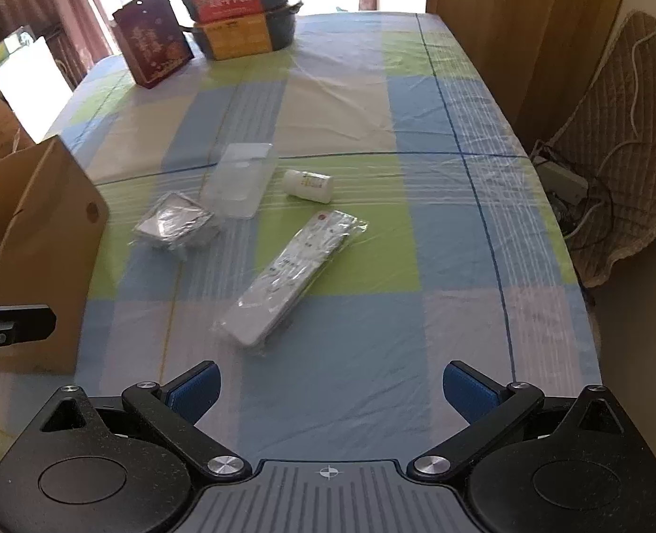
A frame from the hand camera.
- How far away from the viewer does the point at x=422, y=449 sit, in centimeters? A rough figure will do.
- 23 centimeters
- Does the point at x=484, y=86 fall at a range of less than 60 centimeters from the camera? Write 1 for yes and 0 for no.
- 1
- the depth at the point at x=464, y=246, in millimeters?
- 310 millimeters
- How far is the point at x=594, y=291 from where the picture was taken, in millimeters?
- 644 millimeters
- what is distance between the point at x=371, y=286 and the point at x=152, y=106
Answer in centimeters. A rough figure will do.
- 45 centimeters
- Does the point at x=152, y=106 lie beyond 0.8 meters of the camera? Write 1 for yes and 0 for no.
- 0
